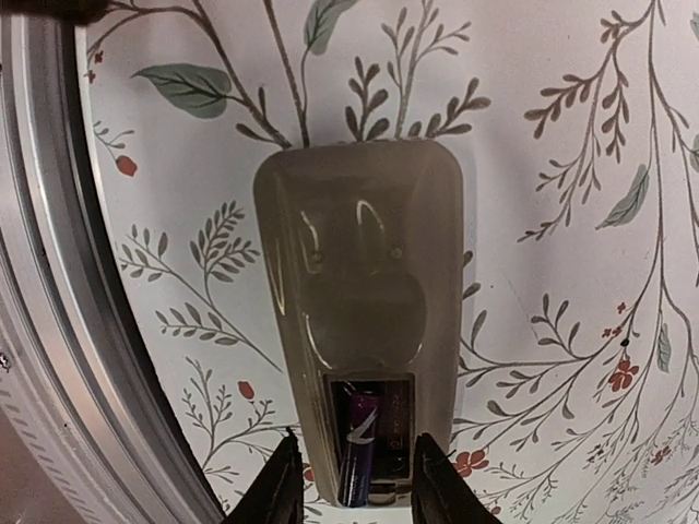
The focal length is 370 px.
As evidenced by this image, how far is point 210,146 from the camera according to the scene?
0.098 metres

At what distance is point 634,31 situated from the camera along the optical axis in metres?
0.076

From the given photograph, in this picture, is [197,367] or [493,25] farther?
[197,367]

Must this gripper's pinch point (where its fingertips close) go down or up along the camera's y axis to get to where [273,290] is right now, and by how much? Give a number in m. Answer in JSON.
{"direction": "up", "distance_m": 0.045}

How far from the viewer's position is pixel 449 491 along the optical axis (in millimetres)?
63

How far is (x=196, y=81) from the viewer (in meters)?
0.091

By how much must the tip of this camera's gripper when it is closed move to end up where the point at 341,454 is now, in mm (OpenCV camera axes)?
(-5, 9, 13)

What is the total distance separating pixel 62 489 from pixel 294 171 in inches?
11.27

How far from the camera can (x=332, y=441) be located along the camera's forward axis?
10.4 centimetres

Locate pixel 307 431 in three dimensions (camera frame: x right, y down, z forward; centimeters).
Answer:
(-1.4, 5.5, 11.1)

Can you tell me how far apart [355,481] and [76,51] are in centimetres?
16.8

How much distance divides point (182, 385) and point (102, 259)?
58 mm

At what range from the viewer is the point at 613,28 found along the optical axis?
0.077 m

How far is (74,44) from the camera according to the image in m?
0.089

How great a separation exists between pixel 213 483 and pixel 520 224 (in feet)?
0.568

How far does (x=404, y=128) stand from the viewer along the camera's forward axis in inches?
3.67

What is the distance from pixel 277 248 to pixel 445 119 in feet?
0.178

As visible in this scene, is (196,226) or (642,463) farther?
(642,463)

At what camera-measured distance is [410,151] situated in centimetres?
7.8

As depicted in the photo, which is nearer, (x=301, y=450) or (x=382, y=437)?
(x=382, y=437)

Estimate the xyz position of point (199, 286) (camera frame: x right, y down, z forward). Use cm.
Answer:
(-4.9, 0.9, 11.3)

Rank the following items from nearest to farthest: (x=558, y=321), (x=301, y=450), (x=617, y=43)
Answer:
(x=617, y=43)
(x=558, y=321)
(x=301, y=450)

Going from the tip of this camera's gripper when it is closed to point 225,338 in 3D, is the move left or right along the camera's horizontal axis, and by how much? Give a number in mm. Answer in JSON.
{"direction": "left", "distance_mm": 44}

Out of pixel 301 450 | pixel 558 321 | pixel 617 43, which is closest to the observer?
pixel 617 43

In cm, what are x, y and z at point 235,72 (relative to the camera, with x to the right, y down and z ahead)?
(-3.2, -5.1, 9.0)

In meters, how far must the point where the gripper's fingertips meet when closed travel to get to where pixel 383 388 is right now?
0.020

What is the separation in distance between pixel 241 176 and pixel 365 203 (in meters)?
0.041
